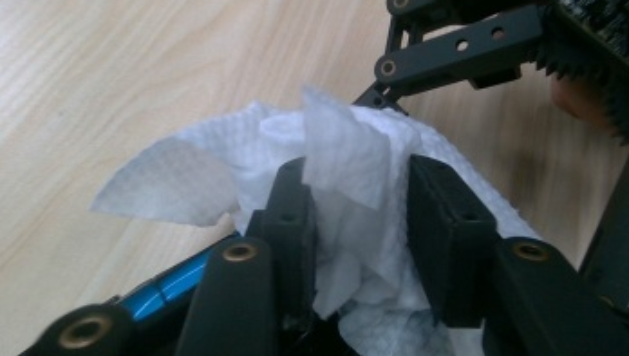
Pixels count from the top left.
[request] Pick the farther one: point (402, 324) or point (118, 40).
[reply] point (118, 40)
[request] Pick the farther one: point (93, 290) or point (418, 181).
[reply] point (93, 290)
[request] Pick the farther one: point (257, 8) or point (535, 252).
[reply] point (257, 8)
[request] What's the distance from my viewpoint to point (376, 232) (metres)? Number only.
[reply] 0.085
